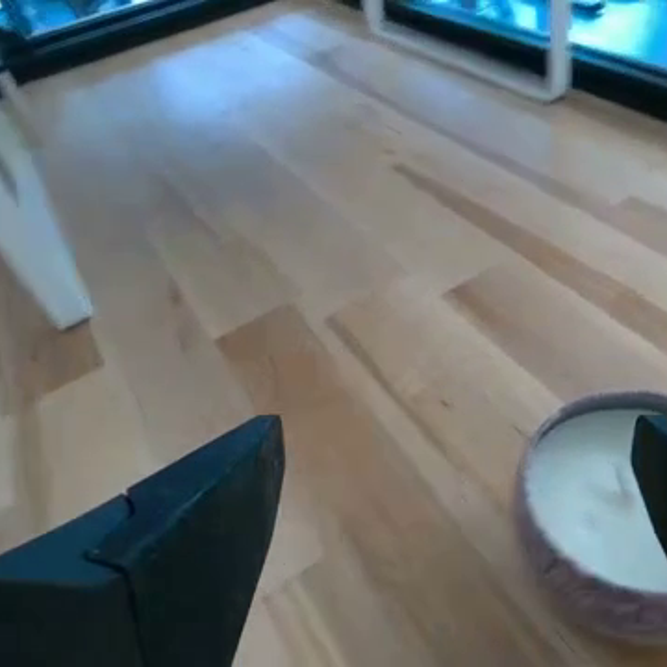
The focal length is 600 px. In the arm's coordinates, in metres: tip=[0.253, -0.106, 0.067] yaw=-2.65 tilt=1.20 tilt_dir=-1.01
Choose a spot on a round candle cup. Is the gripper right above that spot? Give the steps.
Round candle cup: pixel (584, 528)
Spot straight below the gripper: (502, 624)
Error right in the picture ≈ 0.023 m
Error up in the picture ≈ 0.009 m
Picture right, in the arm's axes = (cos(yaw), sin(yaw)) = (cos(-2.65), sin(-2.65)) = (-0.882, -0.472)
Picture up, in the arm's axes = (-sin(yaw), cos(yaw)) = (0.472, -0.882)
Move = error right × picture right + error up × picture up = 0.023 × (-0.882, -0.472) + 0.009 × (0.472, -0.882) = (-0.016, -0.019) m
Target = tip + move = (0.253, -0.106) + (-0.016, -0.019) = (0.237, -0.125) m
Length of the move = √((-0.016)² + (-0.019)²) = 0.025 m
Lined up (within 0.02 m)? 0.025 ≥ 0.02, so no
